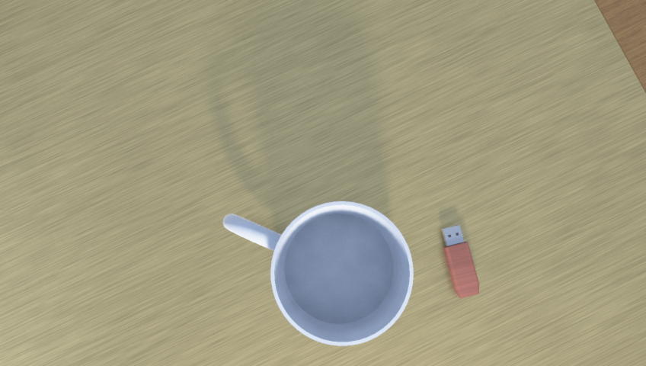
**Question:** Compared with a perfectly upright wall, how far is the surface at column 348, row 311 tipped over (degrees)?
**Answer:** 90°

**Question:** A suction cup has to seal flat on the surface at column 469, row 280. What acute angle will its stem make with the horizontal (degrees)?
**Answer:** 90°

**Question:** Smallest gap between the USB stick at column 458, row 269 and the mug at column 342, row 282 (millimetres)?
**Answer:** 33 mm

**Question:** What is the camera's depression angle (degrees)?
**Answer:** 83°

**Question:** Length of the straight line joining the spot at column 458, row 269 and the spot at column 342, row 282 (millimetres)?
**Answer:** 78 mm

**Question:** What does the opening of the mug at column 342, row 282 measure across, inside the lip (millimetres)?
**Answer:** 75 mm

